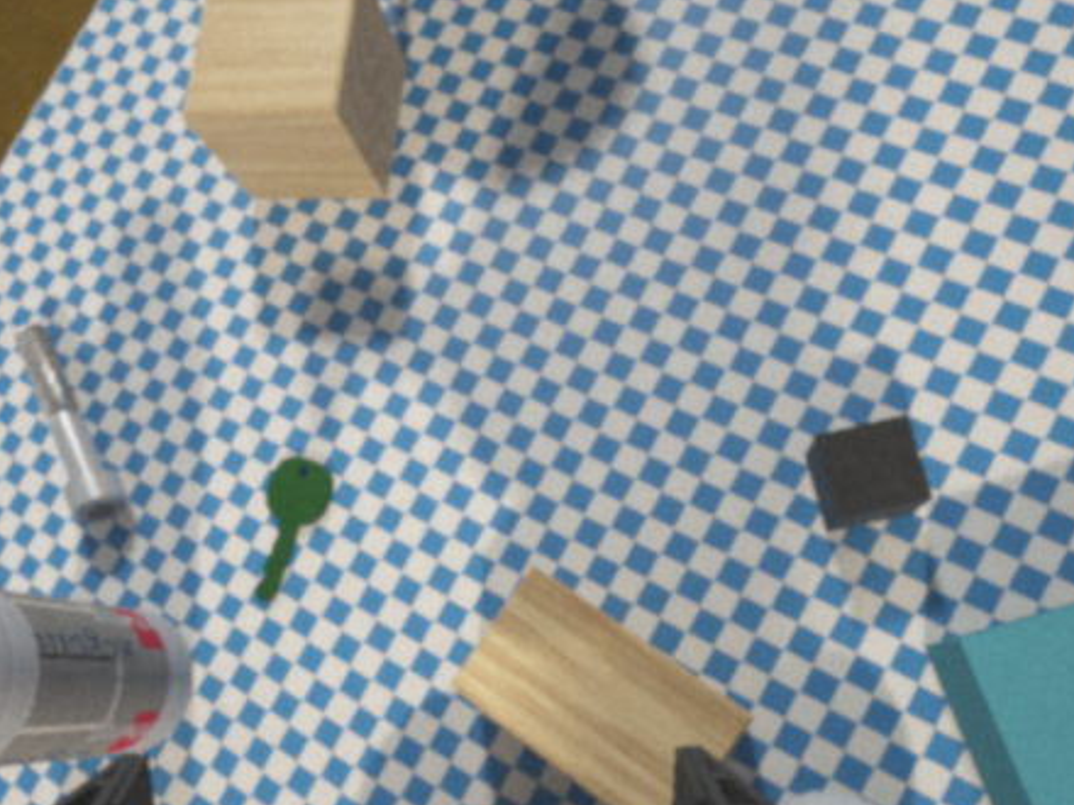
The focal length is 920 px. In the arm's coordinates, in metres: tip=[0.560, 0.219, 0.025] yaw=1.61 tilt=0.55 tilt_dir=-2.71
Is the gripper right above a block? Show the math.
Block: at (596, 701)
Where the gripper would land: (487, 756)
Offset right in the image ≈ 0.035 m
Offset up in the image ≈ 0.016 m
Image right, in the arm's axes = (cos(yaw), sin(yaw)) = (cos(1.61), sin(1.61)) = (-0.039, 0.999)
Image up, in the arm's axes = (-sin(yaw), cos(yaw)) = (-0.999, -0.039)
Move = offset right × image right + offset up × image up = 0.035 × (-0.039, 0.999) + 0.016 × (-0.999, -0.039) = (-0.017, 0.034) m
Goal = tip + move = (0.560, 0.219) + (-0.017, 0.034) = (0.543, 0.253) m
Length of the move = √((-0.017)² + 0.034²) = 0.038 m
Lined up (within 0.02 m)? 0.038 ≥ 0.02, so no
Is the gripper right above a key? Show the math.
Key: at (291, 513)
Where the gripper would land: (487, 756)
Offset right in the image ≈ -0.061 m
Offset up in the image ≈ 0.075 m
Image right, in the arm's axes = (cos(yaw), sin(yaw)) = (cos(1.61), sin(1.61)) = (-0.039, 0.999)
Image up, in the arm's axes = (-sin(yaw), cos(yaw)) = (-0.999, -0.039)
Move = offset right × image right + offset up × image up = -0.061 × (-0.039, 0.999) + 0.075 × (-0.999, -0.039) = (-0.073, -0.064) m
Goal = tip + move = (0.560, 0.219) + (-0.073, -0.064) = (0.487, 0.155) m
Length of the move = √((-0.073)² + (-0.064)²) = 0.097 m
Lined up (within 0.02 m)? 0.097 ≥ 0.02, so no
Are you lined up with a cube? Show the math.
Cube: at (867, 474)
Where the gripper would land: (487, 756)
Offset right in the image ≈ 0.105 m
Offset up in the image ≈ 0.071 m
Image right, in the arm's axes = (cos(yaw), sin(yaw)) = (cos(1.61), sin(1.61)) = (-0.039, 0.999)
Image up, in the arm's axes = (-sin(yaw), cos(yaw)) = (-0.999, -0.039)
Move = offset right × image right + offset up × image up = 0.105 × (-0.039, 0.999) + 0.071 × (-0.999, -0.039) = (-0.075, 0.102) m
Goal = tip + move = (0.560, 0.219) + (-0.075, 0.102) = (0.485, 0.321) m
Length of the move = √((-0.075)² + 0.102²) = 0.127 m
Lined up (within 0.02 m)? 0.127 ≥ 0.02, so no
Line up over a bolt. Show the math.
Bolt: at (69, 430)
Where the gripper would land: (487, 756)
Offset right in the image ≈ -0.137 m
Offset up in the image ≈ 0.106 m
Image right, in the arm's axes = (cos(yaw), sin(yaw)) = (cos(1.61), sin(1.61)) = (-0.039, 0.999)
Image up, in the arm's axes = (-sin(yaw), cos(yaw)) = (-0.999, -0.039)
Move = offset right × image right + offset up × image up = -0.137 × (-0.039, 0.999) + 0.106 × (-0.999, -0.039) = (-0.101, -0.141) m
Goal = tip + move = (0.560, 0.219) + (-0.101, -0.141) = (0.459, 0.078) m
Length of the move = √((-0.101)² + (-0.141)²) = 0.173 m
Lined up already (within 0.02 m)? 0.173 ≥ 0.02, so no
